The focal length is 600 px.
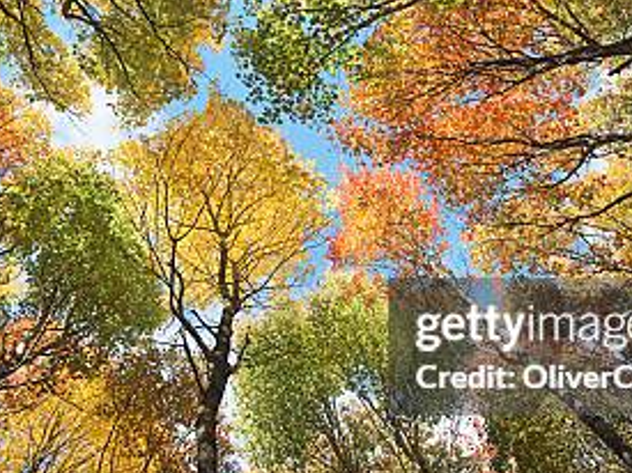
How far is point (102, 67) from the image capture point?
6984 mm

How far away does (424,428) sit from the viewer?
12313 mm

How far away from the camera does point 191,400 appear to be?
10879 millimetres

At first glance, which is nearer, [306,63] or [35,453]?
[306,63]

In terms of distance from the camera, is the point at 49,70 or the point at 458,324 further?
the point at 458,324

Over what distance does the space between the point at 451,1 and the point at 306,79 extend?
4.78ft

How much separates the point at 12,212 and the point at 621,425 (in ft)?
38.7

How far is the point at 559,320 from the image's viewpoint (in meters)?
11.8

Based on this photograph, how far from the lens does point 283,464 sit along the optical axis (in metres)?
12.9

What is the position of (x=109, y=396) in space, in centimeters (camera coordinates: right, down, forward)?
(-355, 266, 1004)

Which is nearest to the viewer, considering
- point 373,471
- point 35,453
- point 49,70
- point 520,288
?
point 49,70

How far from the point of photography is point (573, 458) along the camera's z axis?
12.1m

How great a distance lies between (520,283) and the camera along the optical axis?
36.3 ft

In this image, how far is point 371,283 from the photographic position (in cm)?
1310

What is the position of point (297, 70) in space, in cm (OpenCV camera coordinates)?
(-20, -159, 553)

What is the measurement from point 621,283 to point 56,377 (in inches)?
377

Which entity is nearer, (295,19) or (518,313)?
(295,19)

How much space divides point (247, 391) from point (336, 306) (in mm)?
2606

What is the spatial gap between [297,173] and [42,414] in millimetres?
6019

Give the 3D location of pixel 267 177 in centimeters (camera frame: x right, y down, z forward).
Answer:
(-88, -103, 1010)

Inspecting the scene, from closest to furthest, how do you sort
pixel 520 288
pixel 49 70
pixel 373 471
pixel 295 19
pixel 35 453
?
pixel 295 19
pixel 49 70
pixel 35 453
pixel 520 288
pixel 373 471

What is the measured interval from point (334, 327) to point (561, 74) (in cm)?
635

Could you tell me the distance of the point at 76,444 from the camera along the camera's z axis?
980 cm
